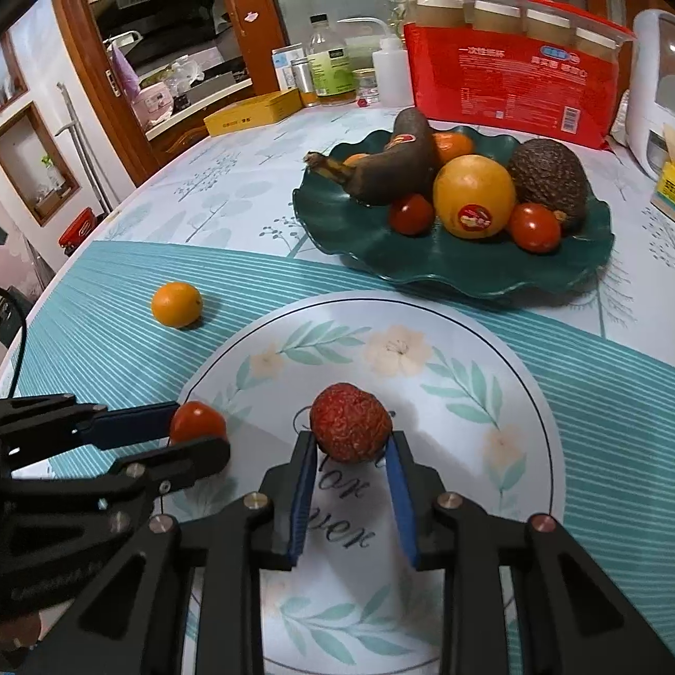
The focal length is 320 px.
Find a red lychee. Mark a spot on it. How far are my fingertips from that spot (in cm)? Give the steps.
Where the fingertips would meet: pixel (353, 444), depth ≈ 12.9 cm
Red lychee: pixel (351, 421), depth ≈ 11.3 cm
Forward = object depth − fingertip depth = 11.3 − 12.9 = -1.6 cm
Right of the fingertips ≈ -0.1 cm
Down from the fingertips ≈ -1.3 cm
Straight-line distance = √(forward² + right² + down²) = √((-1.6)² + (-0.1)² + (-1.3)²) = 2.1 cm
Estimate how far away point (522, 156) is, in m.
0.16
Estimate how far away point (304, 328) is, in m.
0.17
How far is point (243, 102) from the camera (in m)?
0.45
